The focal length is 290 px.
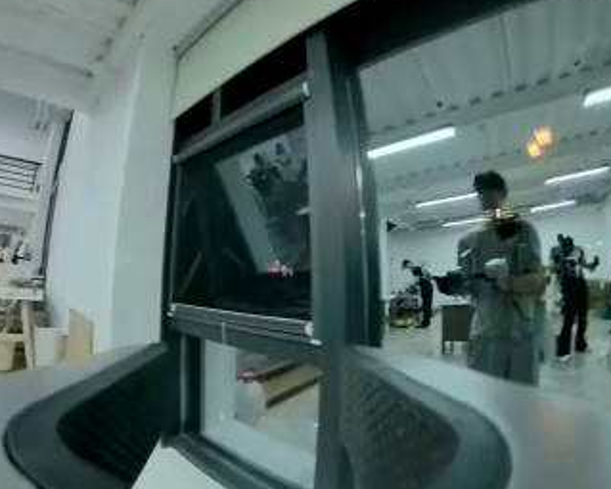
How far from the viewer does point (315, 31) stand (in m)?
0.83

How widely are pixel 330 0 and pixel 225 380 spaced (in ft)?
5.75

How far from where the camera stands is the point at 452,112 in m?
2.79

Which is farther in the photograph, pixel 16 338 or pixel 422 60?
pixel 422 60

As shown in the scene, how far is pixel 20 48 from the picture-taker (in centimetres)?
119.7

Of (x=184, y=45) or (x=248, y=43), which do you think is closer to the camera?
(x=248, y=43)

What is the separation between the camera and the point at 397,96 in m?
2.52

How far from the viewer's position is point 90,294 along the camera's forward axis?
1.26 metres

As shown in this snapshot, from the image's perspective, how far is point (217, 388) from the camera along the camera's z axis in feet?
4.67

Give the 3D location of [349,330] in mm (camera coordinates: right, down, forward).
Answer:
(114, 218, 738)

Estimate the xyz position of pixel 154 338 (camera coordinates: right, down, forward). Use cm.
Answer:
(-68.1, 45.4, 120.1)

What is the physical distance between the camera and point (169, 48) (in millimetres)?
1311

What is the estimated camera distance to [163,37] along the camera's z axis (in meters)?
1.25

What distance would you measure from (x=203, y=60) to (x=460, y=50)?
195.3cm

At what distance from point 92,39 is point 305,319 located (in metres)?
2.24

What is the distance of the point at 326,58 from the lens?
80.5cm

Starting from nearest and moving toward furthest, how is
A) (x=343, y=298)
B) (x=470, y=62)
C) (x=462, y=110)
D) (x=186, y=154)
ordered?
(x=343, y=298) < (x=186, y=154) < (x=470, y=62) < (x=462, y=110)

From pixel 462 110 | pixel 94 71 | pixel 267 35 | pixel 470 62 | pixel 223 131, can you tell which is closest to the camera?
pixel 267 35

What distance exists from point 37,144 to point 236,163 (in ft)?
23.15

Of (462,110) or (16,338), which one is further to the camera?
(462,110)

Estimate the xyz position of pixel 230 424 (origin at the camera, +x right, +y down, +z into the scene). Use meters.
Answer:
(-0.374, 1.007, 1.452)

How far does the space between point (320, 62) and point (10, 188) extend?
7.46m

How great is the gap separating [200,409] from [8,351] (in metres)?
2.02
